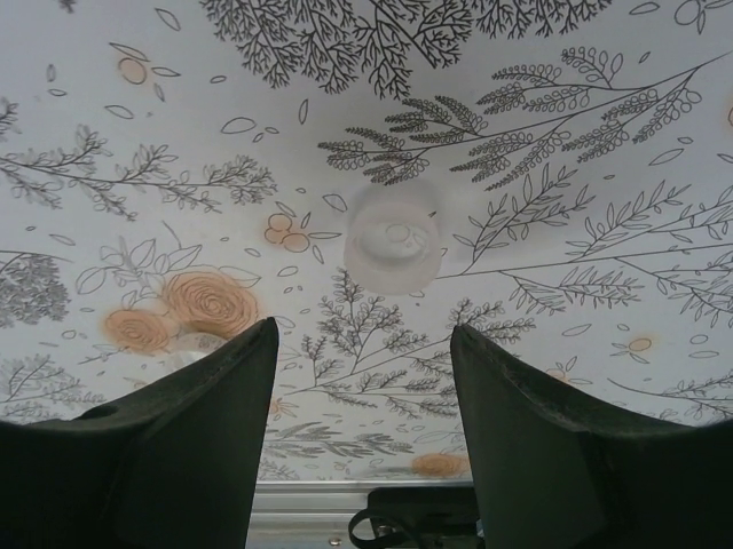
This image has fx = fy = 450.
Figure out the depth difference between point (34, 325) and the closer point (42, 56)
Roughly is fine. 7 cm
which is nearer, the cap seen at (393, 238) or point (443, 329) the cap seen at (393, 238)
Tell me the distance from the viewpoint to point (228, 501). Roughly is fine. 10 cm
the depth at point (124, 132)? Roughly is fine. 14 cm
Distance of point (507, 101) from the lens? Roughly is fine. 13 cm
Has point (451, 420) got more than 10 cm of space between it and the camera? Write 1 for yes and 0 for no. 1
